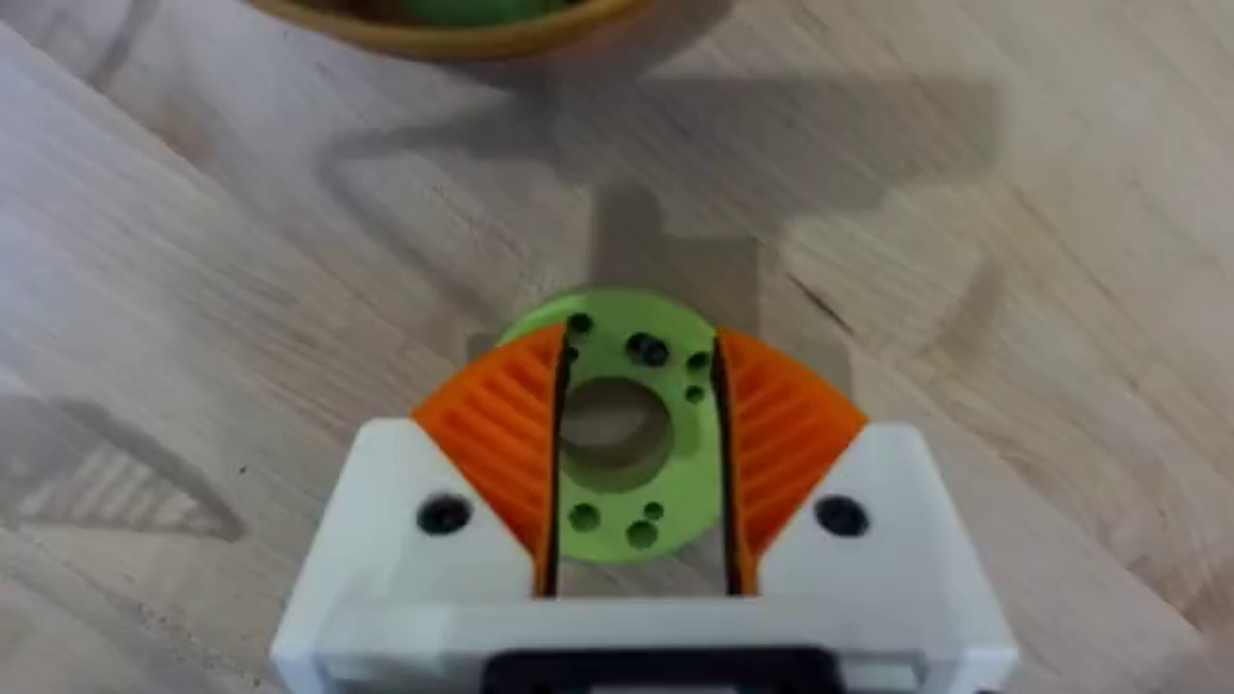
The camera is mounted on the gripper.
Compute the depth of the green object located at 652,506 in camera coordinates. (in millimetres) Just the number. 227
